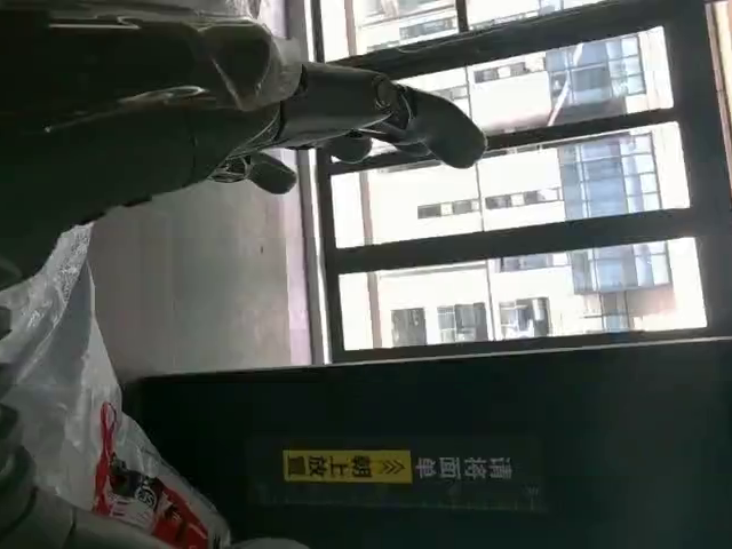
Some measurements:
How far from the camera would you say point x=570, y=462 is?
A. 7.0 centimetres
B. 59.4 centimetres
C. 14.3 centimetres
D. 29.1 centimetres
D. 29.1 centimetres
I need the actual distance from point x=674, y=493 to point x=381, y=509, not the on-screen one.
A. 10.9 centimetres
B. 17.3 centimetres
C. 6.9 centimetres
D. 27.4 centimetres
B. 17.3 centimetres
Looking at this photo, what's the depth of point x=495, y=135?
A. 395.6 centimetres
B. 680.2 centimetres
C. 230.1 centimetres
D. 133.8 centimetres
C. 230.1 centimetres
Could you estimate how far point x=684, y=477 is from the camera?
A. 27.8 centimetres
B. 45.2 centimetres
A. 27.8 centimetres
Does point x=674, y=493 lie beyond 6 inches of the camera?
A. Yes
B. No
A. Yes
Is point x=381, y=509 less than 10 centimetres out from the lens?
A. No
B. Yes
A. No
